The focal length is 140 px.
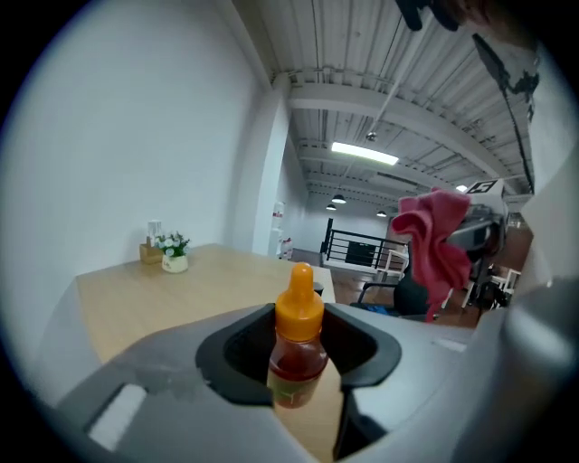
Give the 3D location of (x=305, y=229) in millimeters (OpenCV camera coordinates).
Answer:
(462, -160, 4845)

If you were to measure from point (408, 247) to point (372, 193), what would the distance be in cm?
299.4

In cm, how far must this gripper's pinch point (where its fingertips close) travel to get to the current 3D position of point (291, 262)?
86.9

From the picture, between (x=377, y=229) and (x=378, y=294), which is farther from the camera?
(x=377, y=229)

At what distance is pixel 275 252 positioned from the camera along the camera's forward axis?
6.973 feet

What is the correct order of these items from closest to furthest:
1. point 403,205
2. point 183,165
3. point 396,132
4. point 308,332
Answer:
point 308,332 < point 403,205 < point 183,165 < point 396,132

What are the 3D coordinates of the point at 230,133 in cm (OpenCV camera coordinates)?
(-54.3, -88.0, 97.7)

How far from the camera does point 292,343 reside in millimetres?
90

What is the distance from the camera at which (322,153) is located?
301.0cm

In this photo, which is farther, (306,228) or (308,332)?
(306,228)

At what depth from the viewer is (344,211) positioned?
463.5 cm

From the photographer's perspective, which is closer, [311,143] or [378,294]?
[378,294]

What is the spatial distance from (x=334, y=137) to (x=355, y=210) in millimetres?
2768

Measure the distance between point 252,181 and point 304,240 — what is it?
3803mm

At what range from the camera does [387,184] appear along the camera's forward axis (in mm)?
3434

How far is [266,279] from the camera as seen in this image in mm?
652

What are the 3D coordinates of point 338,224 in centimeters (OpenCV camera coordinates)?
(164.7, -32.0, 470.1)

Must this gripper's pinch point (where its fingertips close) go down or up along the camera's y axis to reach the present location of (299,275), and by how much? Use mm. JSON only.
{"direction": "up", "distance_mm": 26}

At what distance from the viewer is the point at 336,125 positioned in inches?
82.58

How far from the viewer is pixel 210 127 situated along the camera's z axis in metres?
0.763

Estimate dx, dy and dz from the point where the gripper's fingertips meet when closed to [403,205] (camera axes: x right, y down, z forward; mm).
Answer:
(127, -88, 29)

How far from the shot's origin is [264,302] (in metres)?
0.473

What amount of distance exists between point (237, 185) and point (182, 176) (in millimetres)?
632

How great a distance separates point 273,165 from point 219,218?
867 millimetres

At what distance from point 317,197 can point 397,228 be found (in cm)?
478.8

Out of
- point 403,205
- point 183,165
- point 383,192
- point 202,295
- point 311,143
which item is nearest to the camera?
point 403,205

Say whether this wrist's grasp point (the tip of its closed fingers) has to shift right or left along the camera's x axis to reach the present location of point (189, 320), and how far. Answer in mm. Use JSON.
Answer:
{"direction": "left", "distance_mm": 301}
